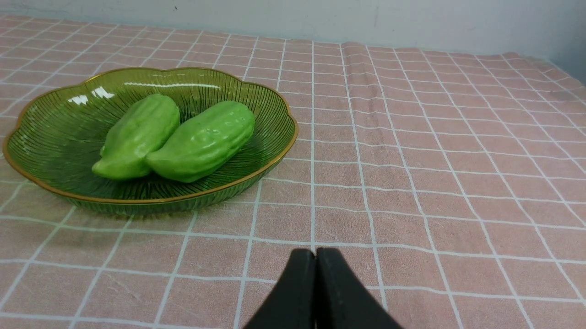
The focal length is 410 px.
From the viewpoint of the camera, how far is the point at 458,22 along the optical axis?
700mm

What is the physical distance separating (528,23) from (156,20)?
2.067 feet

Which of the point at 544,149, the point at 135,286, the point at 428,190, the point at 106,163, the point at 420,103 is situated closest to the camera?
the point at 135,286

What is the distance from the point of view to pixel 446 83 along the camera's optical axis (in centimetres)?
61.3

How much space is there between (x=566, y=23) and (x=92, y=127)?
738 mm

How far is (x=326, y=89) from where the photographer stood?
0.567m

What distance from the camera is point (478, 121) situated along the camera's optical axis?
52.0 centimetres

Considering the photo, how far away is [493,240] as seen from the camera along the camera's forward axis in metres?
0.342

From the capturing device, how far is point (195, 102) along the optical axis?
0.468 metres

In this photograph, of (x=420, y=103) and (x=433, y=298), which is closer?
(x=433, y=298)

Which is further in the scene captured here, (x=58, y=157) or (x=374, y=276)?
(x=58, y=157)

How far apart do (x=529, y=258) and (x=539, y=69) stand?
0.479 metres

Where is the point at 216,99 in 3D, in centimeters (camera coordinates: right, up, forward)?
(-9.6, 8.1, 46.7)

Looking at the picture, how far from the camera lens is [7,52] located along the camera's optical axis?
589 mm

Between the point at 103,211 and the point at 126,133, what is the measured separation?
7.5cm

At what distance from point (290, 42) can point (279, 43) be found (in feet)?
0.068

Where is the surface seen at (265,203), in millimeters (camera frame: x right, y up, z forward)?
(-31, -27, 358)

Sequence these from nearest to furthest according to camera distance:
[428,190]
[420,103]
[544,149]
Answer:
[428,190], [544,149], [420,103]

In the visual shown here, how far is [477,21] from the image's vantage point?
0.699 metres

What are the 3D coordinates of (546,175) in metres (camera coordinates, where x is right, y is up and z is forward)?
(0.250, -0.003, 0.427)

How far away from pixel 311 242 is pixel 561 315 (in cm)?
18.0

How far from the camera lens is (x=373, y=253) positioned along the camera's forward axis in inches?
12.57
